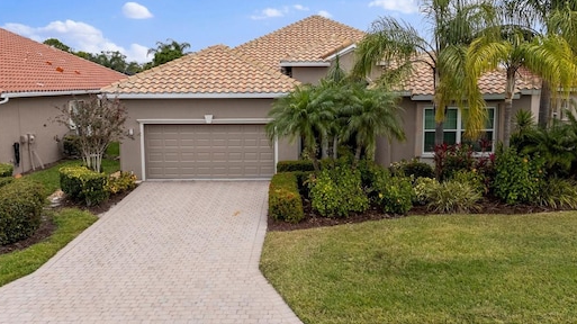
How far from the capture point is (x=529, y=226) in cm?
1007

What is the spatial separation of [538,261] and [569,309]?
182 centimetres

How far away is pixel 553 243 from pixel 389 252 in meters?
3.26

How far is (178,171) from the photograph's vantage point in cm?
1596

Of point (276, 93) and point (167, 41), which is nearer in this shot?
point (276, 93)

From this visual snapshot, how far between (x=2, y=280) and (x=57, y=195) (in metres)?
6.75

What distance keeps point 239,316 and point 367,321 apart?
5.62 feet

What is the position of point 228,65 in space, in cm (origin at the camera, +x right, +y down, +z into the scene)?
(-218, -352, 1693)

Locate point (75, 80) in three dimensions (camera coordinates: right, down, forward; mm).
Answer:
(-10782, -4139, 23548)

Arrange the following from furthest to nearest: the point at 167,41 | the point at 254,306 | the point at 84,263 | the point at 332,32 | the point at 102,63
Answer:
the point at 102,63
the point at 167,41
the point at 332,32
the point at 84,263
the point at 254,306

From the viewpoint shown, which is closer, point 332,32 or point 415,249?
point 415,249

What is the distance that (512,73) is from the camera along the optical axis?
12.0 metres

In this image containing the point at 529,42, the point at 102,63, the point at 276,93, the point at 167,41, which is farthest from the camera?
the point at 102,63

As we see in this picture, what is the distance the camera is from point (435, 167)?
13149 millimetres

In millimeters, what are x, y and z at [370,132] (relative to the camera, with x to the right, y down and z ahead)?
(2053, -747, 11604)

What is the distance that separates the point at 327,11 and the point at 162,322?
74.2 ft

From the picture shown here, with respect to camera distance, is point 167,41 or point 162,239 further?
point 167,41

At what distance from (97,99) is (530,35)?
1257 cm

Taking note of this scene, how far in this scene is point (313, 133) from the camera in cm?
1149

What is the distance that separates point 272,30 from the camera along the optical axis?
24392mm

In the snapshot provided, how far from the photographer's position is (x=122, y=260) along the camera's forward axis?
8.65m

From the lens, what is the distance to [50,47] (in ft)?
98.9

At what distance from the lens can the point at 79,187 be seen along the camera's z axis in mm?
12394
